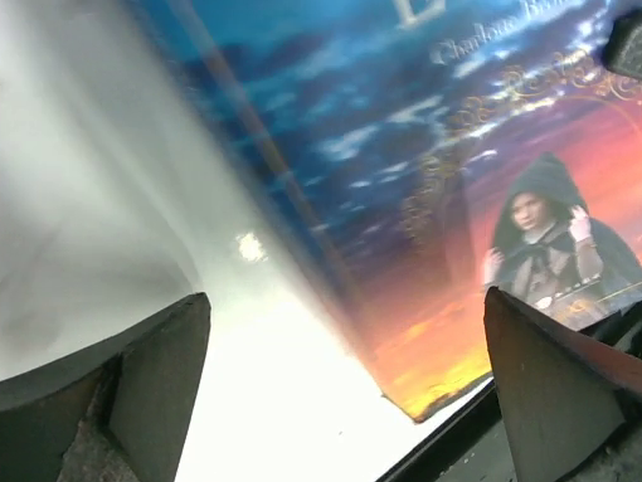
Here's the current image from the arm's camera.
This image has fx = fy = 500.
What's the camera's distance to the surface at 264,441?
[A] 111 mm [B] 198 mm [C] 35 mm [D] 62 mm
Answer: [B]
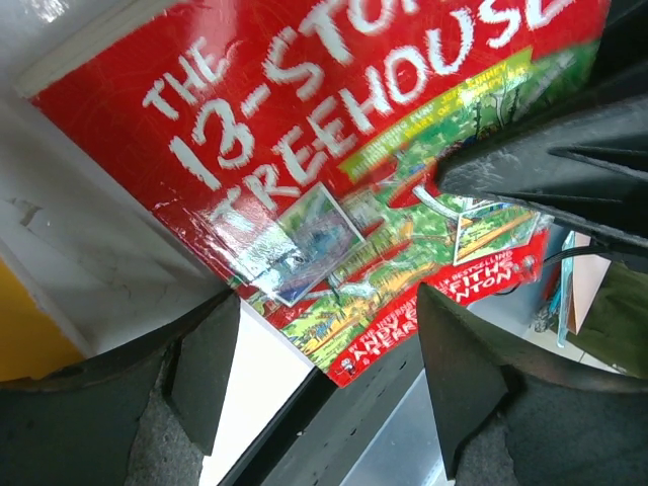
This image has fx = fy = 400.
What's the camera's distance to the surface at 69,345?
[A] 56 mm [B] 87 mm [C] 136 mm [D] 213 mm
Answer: [B]
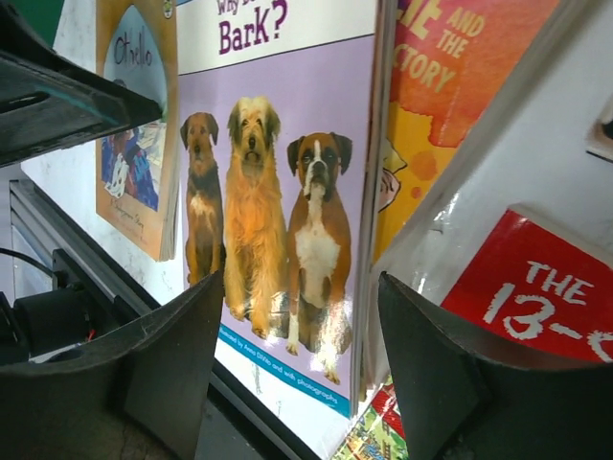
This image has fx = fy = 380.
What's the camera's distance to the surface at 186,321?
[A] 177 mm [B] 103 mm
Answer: [B]
